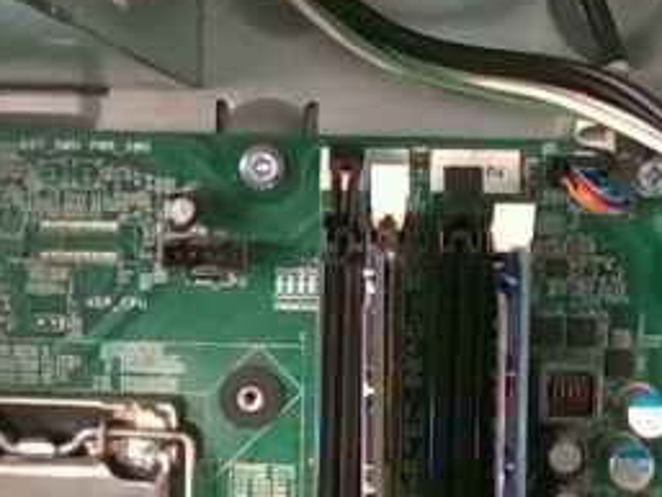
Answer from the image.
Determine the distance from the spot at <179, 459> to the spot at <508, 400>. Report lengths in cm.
Looks like 6.3cm.
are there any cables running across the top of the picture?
yes, a bundle of cables runs across the top right.
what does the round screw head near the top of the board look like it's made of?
it looks like it's made of shiny metal.
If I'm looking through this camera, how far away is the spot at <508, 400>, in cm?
That's 17.3cm.
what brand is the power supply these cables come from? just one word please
unknown
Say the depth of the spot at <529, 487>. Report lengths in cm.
18.4cm.
